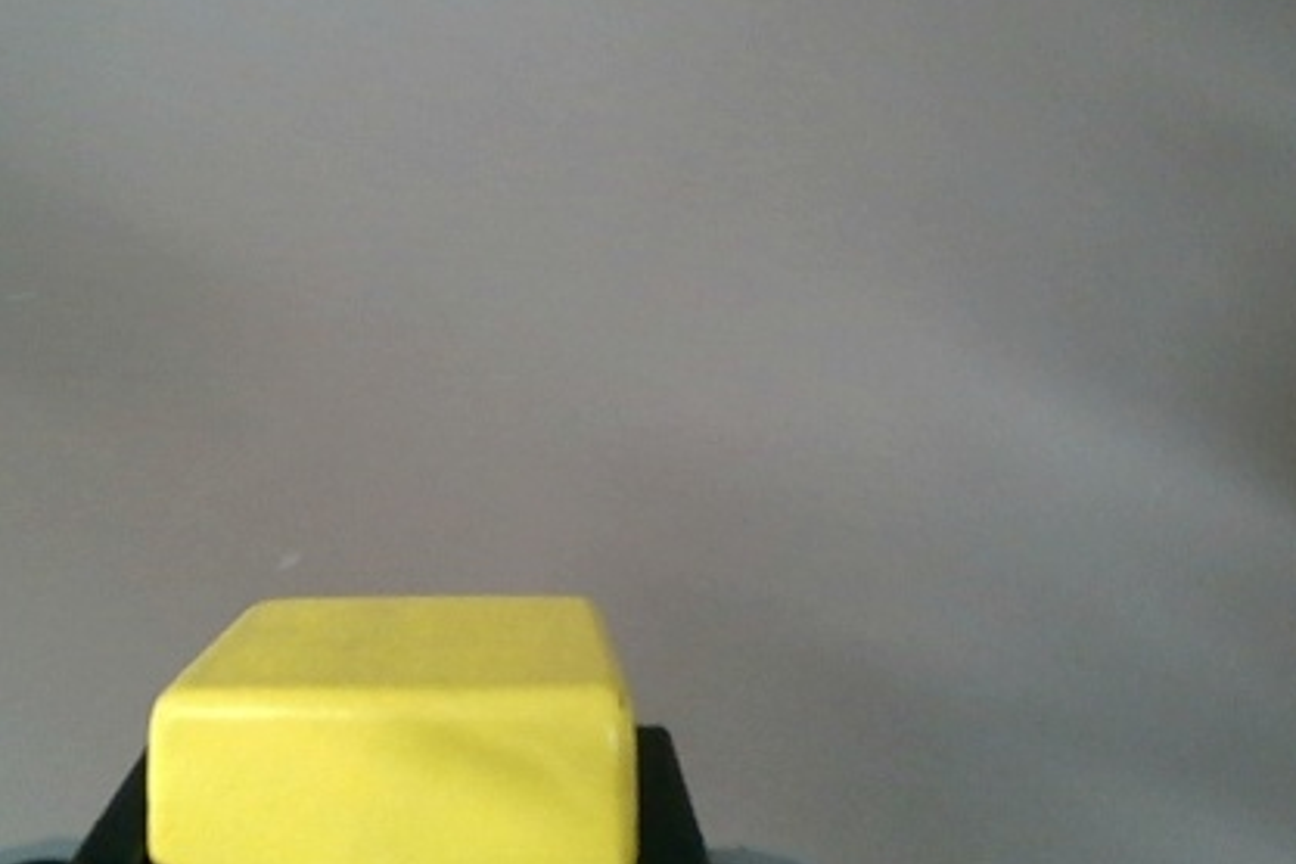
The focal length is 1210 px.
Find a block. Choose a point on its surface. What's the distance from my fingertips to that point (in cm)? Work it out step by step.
Where the fingertips would meet: at (422, 790), depth ≈ 16.4 cm
Block: at (393, 806), depth ≈ 13.3 cm
Ahead = object depth - fingertip depth = 13.3 - 16.4 = -3.1 cm
Right of the fingertips ≈ -0.1 cm
Down from the fingertips ≈ -0.9 cm
Distance = √(ahead² + right² + down²) = √((-3.1)² + (-0.1)² + (-0.9)²) = 3.2 cm
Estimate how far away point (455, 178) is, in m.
0.396
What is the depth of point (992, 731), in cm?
40.4
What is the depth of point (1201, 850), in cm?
40.2
